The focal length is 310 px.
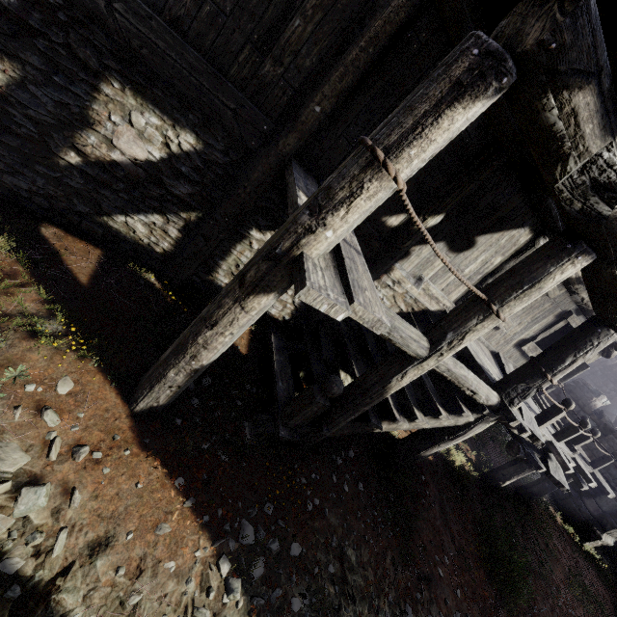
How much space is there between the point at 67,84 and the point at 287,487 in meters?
5.33

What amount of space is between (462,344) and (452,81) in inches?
106

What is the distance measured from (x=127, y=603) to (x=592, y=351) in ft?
20.5

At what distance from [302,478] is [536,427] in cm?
431

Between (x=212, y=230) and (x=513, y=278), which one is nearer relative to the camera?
(x=513, y=278)

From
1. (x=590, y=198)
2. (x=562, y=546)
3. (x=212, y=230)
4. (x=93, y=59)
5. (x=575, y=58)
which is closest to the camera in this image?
(x=575, y=58)

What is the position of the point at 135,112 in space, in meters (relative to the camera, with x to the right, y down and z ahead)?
(-1.97, -2.24, 3.52)

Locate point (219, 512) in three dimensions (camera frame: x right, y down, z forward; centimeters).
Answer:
(-98, 225, 340)

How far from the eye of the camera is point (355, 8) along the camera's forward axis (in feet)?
10.8

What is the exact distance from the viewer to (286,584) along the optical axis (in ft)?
11.3

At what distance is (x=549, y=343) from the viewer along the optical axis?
27.9 ft

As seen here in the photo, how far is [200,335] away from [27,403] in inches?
66.9

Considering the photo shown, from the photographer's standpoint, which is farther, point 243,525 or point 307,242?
point 243,525

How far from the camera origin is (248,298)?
2703 millimetres

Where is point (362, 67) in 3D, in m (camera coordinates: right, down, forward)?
(0.61, -2.77, 3.53)

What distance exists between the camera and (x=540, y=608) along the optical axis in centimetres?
673

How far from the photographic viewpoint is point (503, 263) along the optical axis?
6098mm

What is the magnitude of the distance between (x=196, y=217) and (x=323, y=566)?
4.94 m

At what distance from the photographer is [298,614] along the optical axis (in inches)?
132

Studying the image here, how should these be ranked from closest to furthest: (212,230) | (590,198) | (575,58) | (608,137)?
(575,58)
(608,137)
(590,198)
(212,230)

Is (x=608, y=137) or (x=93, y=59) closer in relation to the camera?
(x=608, y=137)

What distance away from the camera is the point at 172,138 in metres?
3.75

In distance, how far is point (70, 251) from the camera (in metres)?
4.13
